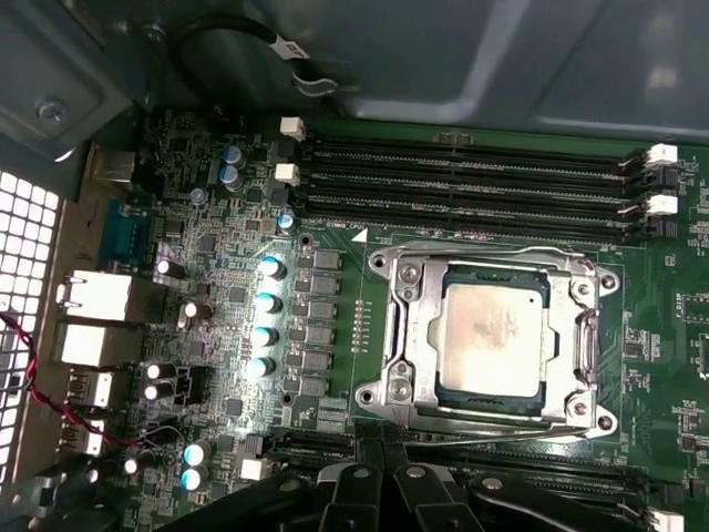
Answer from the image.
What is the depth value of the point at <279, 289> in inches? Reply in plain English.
Depth: 7.3 inches.
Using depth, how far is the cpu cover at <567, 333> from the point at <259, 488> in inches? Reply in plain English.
Somewhere around 5.1 inches.
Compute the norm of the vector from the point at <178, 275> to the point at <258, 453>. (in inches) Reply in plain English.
roughly 3.2 inches
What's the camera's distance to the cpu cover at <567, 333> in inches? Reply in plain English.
Roughly 6.7 inches.
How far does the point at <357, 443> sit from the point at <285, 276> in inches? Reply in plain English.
Best guess: 3.0 inches.
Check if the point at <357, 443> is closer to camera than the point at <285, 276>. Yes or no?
Yes.
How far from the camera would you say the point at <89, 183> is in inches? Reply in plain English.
6.6 inches from the camera.
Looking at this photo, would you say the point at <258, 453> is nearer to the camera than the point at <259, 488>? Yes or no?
No.
